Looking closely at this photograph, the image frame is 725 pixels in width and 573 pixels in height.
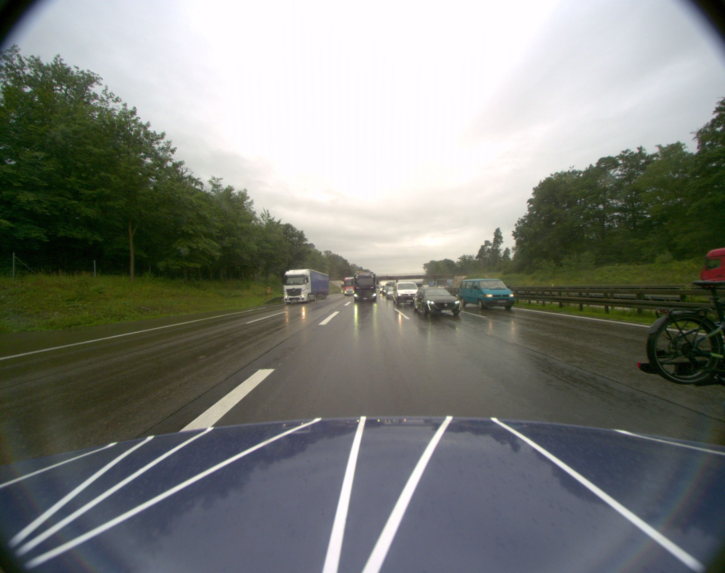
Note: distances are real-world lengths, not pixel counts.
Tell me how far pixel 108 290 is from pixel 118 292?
0.68m

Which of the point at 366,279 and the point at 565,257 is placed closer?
the point at 366,279

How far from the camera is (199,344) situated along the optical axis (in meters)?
8.32

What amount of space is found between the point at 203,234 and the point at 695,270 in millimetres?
56164

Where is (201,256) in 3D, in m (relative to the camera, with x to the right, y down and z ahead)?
(-17.56, -3.58, 27.48)

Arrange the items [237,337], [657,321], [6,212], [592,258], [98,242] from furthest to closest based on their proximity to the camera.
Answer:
1. [592,258]
2. [98,242]
3. [6,212]
4. [237,337]
5. [657,321]

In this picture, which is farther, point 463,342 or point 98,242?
point 98,242

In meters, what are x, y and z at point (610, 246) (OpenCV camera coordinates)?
(47.84, -8.38, 49.41)

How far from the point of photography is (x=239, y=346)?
7697mm

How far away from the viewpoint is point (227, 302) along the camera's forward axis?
24961 millimetres

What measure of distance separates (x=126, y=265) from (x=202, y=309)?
12.2 metres

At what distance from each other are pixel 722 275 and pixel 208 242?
2966cm

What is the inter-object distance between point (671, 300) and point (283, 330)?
33.5 ft

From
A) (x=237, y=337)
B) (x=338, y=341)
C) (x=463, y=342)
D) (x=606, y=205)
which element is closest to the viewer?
(x=463, y=342)

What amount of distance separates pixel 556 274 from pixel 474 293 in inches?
1879

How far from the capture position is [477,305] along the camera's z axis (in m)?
15.8

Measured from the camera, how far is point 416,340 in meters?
7.79

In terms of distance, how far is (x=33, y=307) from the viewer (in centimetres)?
1297

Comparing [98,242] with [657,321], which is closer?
[657,321]

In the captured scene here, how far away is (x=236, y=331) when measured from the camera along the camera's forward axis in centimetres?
1073

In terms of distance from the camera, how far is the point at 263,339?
8.72 m

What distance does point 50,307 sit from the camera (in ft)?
44.2

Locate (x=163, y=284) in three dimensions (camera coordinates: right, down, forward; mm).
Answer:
(-18370, -424, 23311)
